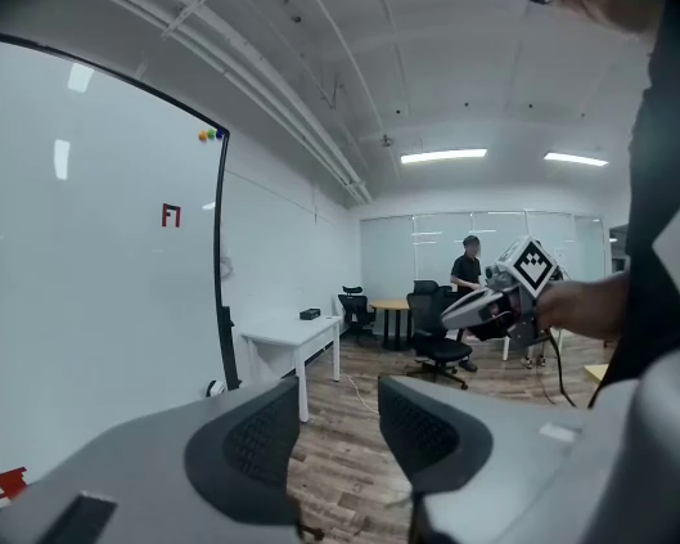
How far does the camera sit from the surface at 359,389 (m)? Just the number.
=> 1.95
What's the range from the camera to the surface at 324,108 (m)? Just the number.
=> 2.23
How much distance separates the camera from the surface at 482,261 (m)? Just the number.
=> 3.21
